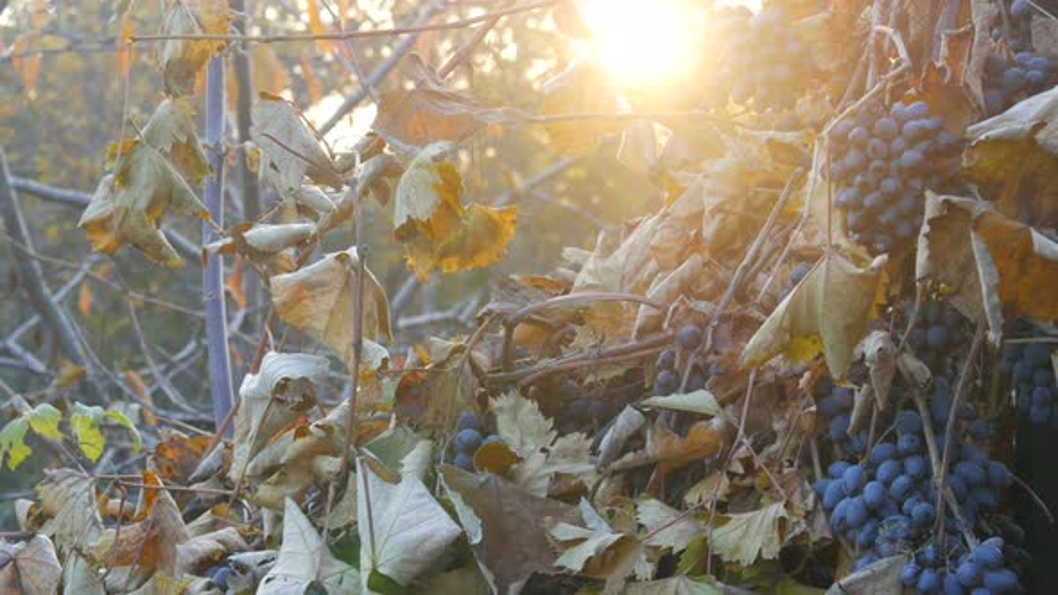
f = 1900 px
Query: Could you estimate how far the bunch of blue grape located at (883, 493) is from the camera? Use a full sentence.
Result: The bunch of blue grape located at (883, 493) has a depth from the camera of 1.37 meters.
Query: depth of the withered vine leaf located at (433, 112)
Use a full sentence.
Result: From the viewpoint of this photo, the withered vine leaf located at (433, 112) is 1.61 meters away.
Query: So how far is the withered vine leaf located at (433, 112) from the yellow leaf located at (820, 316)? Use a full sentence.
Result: Going straight from the withered vine leaf located at (433, 112) to the yellow leaf located at (820, 316) covers 0.42 meters.
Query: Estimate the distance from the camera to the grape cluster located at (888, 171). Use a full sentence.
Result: The z-distance from the camera to the grape cluster located at (888, 171) is 1.39 meters.
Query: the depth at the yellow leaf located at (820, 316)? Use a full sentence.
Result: The estimated depth of the yellow leaf located at (820, 316) from the camera is 1.35 meters.
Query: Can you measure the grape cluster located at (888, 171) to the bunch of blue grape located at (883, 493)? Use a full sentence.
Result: Measured in 3D, the distance from the grape cluster located at (888, 171) to the bunch of blue grape located at (883, 493) is 0.24 meters.
